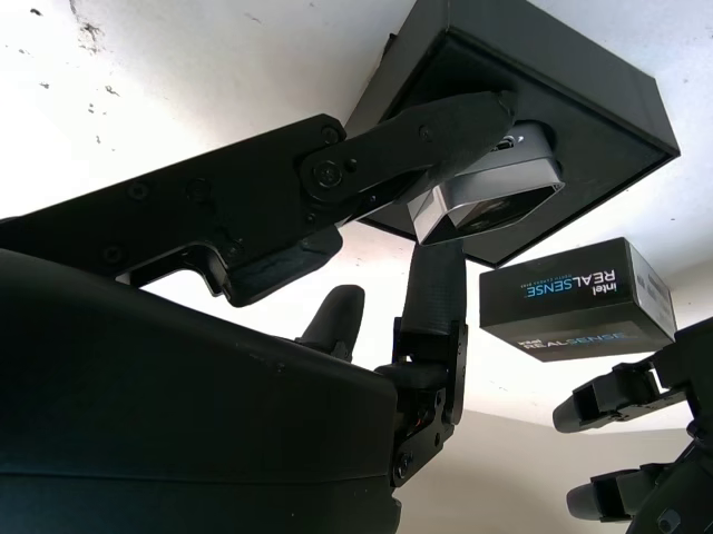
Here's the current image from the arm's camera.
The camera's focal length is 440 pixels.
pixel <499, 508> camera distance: 0.845 metres
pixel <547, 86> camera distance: 0.122 metres
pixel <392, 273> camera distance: 0.319 metres
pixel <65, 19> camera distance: 0.164 metres
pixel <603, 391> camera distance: 0.245 metres
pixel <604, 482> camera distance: 0.238 metres
